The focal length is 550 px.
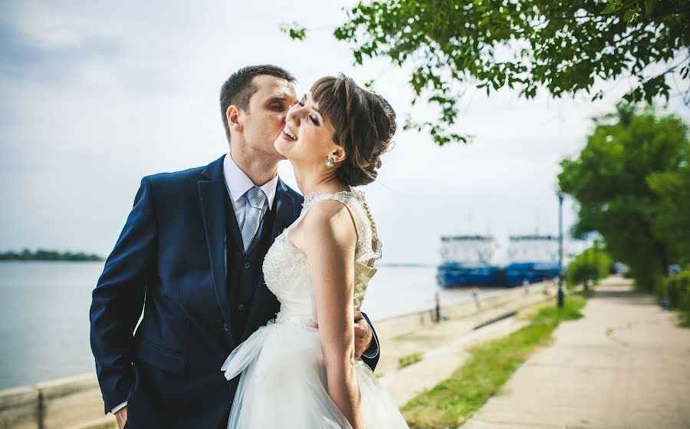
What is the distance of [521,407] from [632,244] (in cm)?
3372

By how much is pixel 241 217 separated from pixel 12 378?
24.1 metres

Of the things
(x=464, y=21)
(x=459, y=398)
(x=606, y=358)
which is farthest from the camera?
(x=606, y=358)

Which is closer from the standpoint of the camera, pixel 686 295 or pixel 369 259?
pixel 369 259

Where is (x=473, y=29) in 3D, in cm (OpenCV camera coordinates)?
(95, -136, 409)

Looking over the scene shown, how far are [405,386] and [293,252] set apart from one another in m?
6.57

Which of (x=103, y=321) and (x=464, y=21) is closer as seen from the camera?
(x=103, y=321)

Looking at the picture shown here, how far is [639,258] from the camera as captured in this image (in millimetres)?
35781

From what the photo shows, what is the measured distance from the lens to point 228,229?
101 inches

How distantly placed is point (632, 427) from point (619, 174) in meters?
33.1

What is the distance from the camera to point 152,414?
2393mm

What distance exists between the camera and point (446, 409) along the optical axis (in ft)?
21.6

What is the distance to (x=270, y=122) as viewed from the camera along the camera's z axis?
108 inches

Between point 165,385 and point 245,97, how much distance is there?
4.70ft

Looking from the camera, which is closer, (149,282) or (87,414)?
(149,282)

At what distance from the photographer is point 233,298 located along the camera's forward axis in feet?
8.07

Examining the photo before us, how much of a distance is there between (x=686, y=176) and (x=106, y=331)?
21910mm

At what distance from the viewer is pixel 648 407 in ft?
22.3

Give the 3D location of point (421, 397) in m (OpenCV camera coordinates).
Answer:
(0.99, 2.38, 7.23)

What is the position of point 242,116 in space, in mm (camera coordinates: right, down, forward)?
(-521, -500, 2824)

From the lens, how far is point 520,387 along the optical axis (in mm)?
7953

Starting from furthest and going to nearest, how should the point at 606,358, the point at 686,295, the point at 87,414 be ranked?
1. the point at 686,295
2. the point at 606,358
3. the point at 87,414

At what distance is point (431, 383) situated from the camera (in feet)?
27.7
